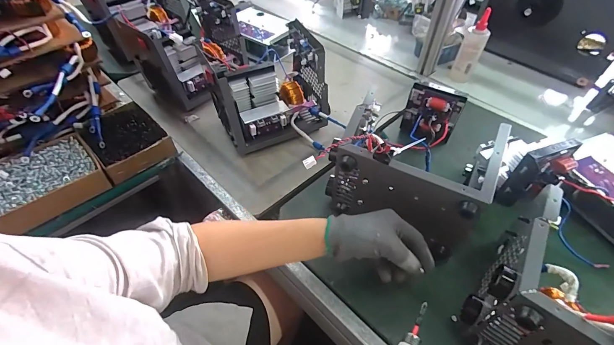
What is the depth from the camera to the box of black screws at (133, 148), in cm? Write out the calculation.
Opposite edges: (102, 169), (165, 131)
Actual size parallel to the image plane ≈ 15.1 cm
Size in the image = √((165 − 102)² + (169 − 131)²) = 74 px
Focal length ≈ 310 px
Distance from the camera = focal length × actual size ÷ size in the image = 310 × 15.1 ÷ 74 = 63.3 cm
